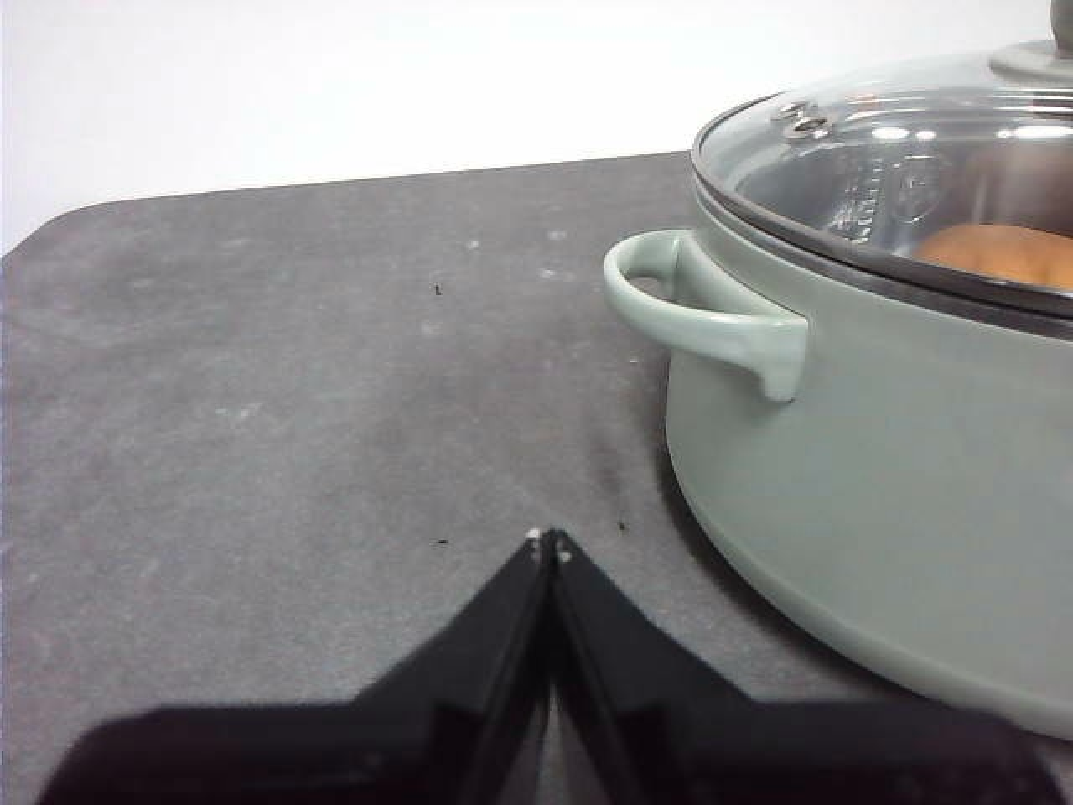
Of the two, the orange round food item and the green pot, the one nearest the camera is the green pot.
